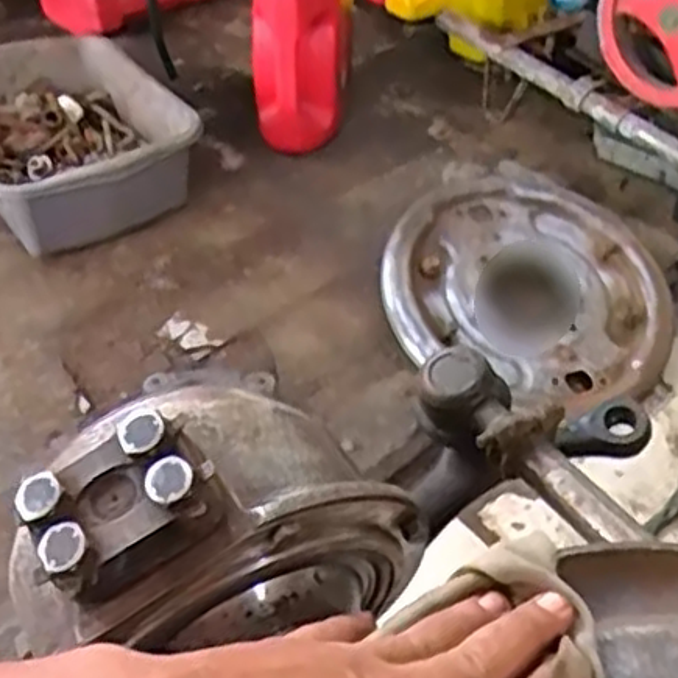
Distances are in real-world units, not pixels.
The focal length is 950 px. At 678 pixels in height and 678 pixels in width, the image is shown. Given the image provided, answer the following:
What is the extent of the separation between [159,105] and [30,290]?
9.86 inches

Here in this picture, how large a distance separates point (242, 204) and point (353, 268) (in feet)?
0.54

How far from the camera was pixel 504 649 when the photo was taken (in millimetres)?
323

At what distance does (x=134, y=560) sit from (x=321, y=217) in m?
0.82

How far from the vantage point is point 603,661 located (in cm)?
33.4

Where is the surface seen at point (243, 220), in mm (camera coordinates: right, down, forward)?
(-111, -138, 1101)

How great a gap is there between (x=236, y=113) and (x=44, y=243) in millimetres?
295

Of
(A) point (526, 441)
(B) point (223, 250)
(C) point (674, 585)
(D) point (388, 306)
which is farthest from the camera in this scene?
(B) point (223, 250)

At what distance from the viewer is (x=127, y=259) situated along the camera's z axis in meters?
1.04

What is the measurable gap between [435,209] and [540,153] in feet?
0.85

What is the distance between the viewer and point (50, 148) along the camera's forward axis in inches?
41.29

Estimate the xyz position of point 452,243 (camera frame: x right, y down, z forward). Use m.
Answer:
(0.117, -0.098, 0.982)

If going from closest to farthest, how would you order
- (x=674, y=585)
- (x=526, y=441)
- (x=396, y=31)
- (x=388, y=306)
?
1. (x=674, y=585)
2. (x=526, y=441)
3. (x=388, y=306)
4. (x=396, y=31)

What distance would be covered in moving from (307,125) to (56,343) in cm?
41.4

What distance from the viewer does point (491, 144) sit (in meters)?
1.18

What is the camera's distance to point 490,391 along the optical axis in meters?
0.48

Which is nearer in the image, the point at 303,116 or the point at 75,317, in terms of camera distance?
the point at 75,317

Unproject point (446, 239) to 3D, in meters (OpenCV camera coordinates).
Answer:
(0.111, -0.103, 0.983)

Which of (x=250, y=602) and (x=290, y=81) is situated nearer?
(x=250, y=602)

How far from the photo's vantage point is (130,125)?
1.11 m

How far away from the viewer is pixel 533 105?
1.25 m

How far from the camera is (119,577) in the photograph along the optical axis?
0.35 metres

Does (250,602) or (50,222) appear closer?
(250,602)
